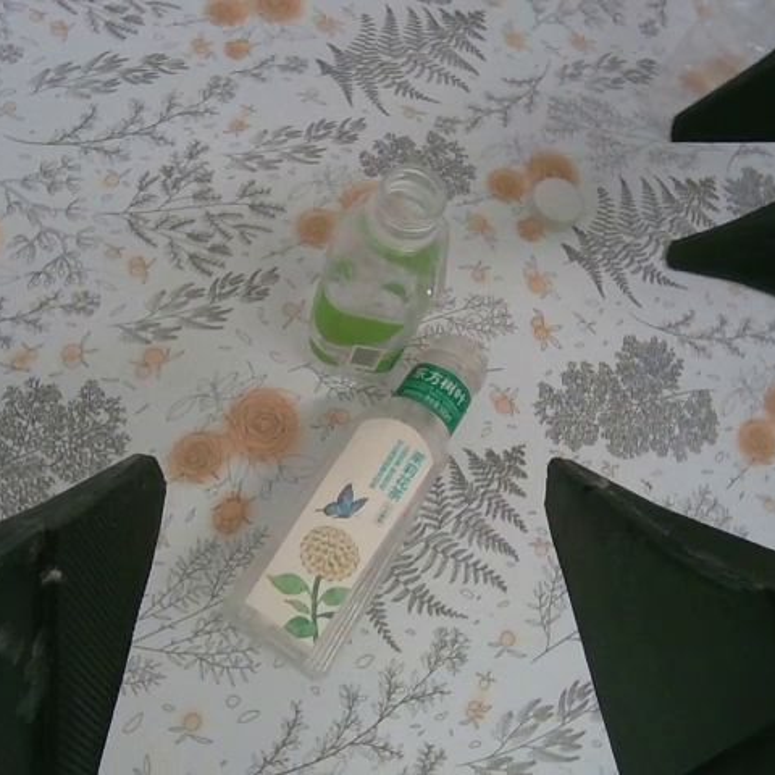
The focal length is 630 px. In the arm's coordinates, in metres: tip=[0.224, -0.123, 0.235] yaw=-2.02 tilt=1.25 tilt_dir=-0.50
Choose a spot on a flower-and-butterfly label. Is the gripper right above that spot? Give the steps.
Flower-and-butterfly label: at (328, 557)
Where the gripper would land: (301, 553)
Offset right in the image ~ 0.013 m
Offset up in the image ~ -0.002 m
Image right, in the arm's axes = (cos(yaw), sin(yaw)) = (cos(-2.02), sin(-2.02)) = (-0.434, -0.901)
Image up, in the arm's axes = (-sin(yaw), cos(yaw)) = (0.901, -0.434)
Move = offset right * image right + offset up * image up = 0.013 * (-0.434, -0.901) + (-0.002) * (0.901, -0.434) = (-0.007, -0.011) m
Target = tip + move = (0.224, -0.123) + (-0.007, -0.011) = (0.217, -0.134) m
Distance to move = sqrt((-0.007)**2 + (-0.011)**2) = 0.013 m
Lined up (within 0.02 m)? 0.013 < 0.02, so yes
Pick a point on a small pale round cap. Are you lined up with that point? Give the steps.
Small pale round cap: at (559, 196)
Where the gripper would land: (301, 553)
Offset right in the image ~ 0.182 m
Offset up in the image ~ 0.260 m
Image right, in the arm's axes = (cos(yaw), sin(yaw)) = (cos(-2.02), sin(-2.02)) = (-0.434, -0.901)
Image up, in the arm's axes = (-sin(yaw), cos(yaw)) = (0.901, -0.434)
Move = offset right * image right + offset up * image up = 0.182 * (-0.434, -0.901) + 0.260 * (0.901, -0.434) = (0.155, -0.277) m
Target = tip + move = (0.224, -0.123) + (0.155, -0.277) = (0.379, -0.400) m
Distance to move = sqrt(0.155**2 + (-0.277)**2) = 0.317 m
Lined up (within 0.02 m)? 0.317 >= 0.02, so no
